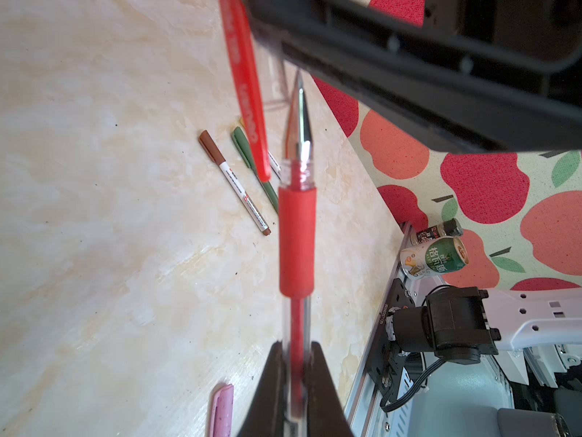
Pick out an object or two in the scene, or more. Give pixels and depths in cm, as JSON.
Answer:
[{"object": "red pen", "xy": [296, 234], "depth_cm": 6.8}]

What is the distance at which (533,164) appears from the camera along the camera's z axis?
0.470 metres

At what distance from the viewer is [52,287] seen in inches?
6.96

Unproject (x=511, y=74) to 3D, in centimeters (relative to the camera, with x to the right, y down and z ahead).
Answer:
(4.5, -2.7, 4.8)

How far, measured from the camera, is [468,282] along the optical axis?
2.102ft

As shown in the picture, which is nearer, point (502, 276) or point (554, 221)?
point (554, 221)

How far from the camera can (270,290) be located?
11.59 inches

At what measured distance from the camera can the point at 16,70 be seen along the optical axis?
8.01 inches

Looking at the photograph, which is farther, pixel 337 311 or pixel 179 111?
pixel 337 311

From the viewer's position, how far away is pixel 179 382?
0.207 meters

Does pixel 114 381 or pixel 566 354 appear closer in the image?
pixel 114 381

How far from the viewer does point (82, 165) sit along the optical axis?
0.695 feet

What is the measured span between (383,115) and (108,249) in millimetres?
228

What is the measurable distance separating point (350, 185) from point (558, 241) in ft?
1.473

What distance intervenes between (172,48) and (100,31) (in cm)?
7.8

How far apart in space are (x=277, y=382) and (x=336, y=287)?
31.4 centimetres

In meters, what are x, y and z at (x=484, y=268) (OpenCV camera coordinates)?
(0.483, 0.117, 0.605)

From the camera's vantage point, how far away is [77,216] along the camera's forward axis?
19.8 centimetres
